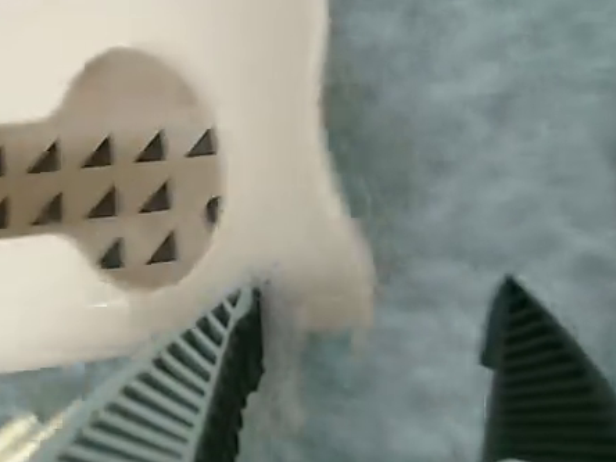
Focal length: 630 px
From the viewpoint of this photo, the spot at x=136, y=107 is 146mm away.
The depth of the basket at x=93, y=107 is 145mm.
The spot at x=458, y=143 lies at roughly 155mm from the camera.
The range from the camera to the spot at x=262, y=404 is 154mm.
The camera sees the spot at x=174, y=207 at a depth of 147mm.
The straight-line distance between the spot at x=262, y=404 and the spot at x=458, y=143 is 79mm.
